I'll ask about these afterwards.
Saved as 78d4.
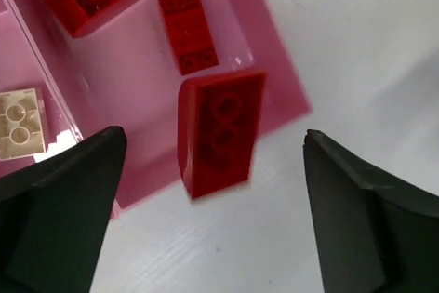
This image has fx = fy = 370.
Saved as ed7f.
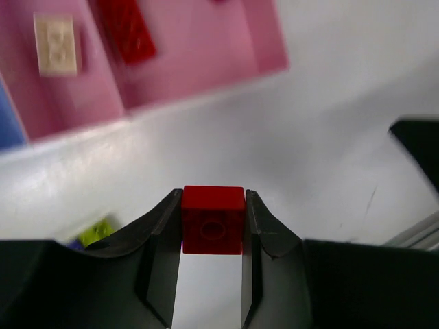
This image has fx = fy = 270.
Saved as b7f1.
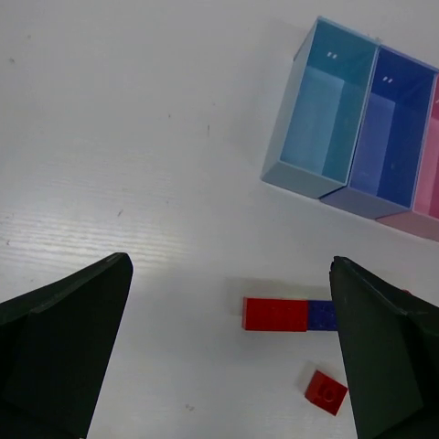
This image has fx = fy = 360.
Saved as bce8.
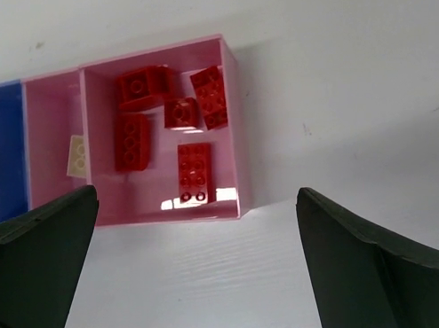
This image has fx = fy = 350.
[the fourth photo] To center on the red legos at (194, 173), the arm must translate left.
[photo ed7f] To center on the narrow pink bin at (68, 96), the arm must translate left.
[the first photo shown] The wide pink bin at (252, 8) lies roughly 15.0 centimeters from the fingertips.
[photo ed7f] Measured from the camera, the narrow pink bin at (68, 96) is 26.5 centimeters away.
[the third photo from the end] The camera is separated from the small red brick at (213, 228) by 12.9 centimeters.
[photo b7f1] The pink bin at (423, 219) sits 30.7 centimeters from the gripper's fingertips.
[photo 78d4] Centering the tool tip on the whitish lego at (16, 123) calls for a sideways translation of 14.3 centimeters left.
